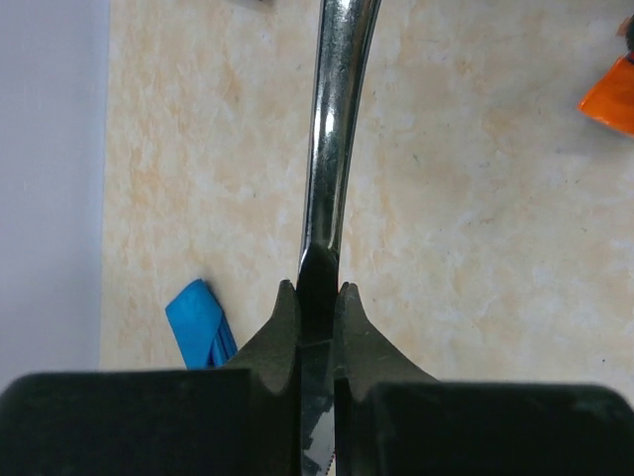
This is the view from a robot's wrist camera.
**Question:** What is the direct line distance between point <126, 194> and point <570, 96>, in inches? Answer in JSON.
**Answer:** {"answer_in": 20.8}

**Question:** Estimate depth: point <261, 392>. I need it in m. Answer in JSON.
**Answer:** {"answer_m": 0.040}

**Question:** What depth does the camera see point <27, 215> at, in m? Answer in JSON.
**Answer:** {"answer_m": 0.579}

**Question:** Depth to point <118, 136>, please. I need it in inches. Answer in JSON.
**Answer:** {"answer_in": 23.0}

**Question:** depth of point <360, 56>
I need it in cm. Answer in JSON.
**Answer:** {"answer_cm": 11.9}

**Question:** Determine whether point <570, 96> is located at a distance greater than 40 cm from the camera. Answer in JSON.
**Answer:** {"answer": false}

